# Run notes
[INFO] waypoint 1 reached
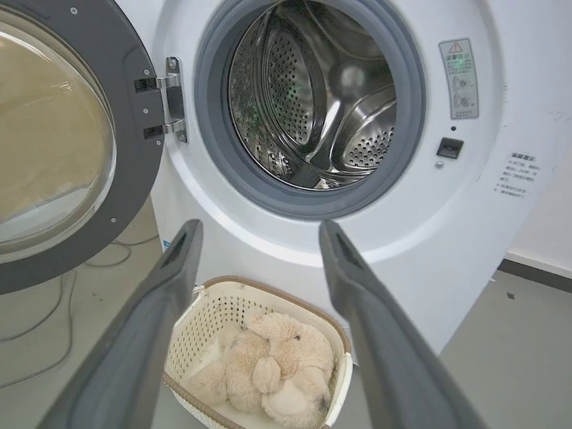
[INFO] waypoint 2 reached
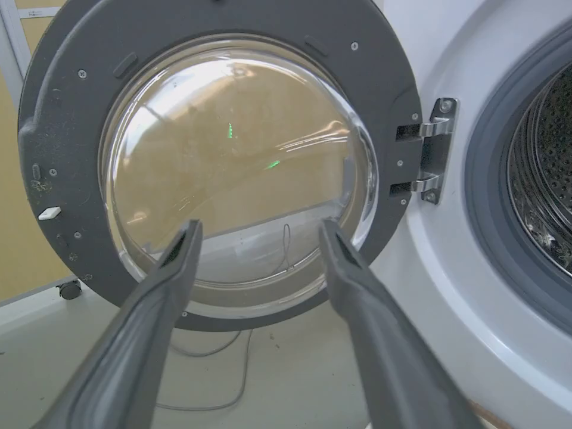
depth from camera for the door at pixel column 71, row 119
Around 0.262m.
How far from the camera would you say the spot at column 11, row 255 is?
Estimated at 0.714m.
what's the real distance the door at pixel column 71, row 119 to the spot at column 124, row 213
Somewhere around 0.105m.
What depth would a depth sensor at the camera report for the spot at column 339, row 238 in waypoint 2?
Roughly 0.102m from the viewpoint.
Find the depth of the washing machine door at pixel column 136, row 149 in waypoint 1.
Looks like 0.447m.
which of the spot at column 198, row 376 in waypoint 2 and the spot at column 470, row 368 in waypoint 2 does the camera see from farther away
It's the spot at column 198, row 376 in waypoint 2.
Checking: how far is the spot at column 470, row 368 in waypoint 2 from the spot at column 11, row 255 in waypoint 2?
About 1.064m, straight-line.
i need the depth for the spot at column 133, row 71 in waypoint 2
It's about 0.262m away.
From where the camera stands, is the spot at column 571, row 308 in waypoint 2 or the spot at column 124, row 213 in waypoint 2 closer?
The spot at column 124, row 213 in waypoint 2, it seems.
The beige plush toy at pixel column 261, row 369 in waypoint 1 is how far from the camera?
Roughly 0.468m.
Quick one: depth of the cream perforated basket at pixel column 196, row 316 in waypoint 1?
Its depth is about 0.548m.
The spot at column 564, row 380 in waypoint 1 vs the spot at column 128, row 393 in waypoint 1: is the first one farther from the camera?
Yes.
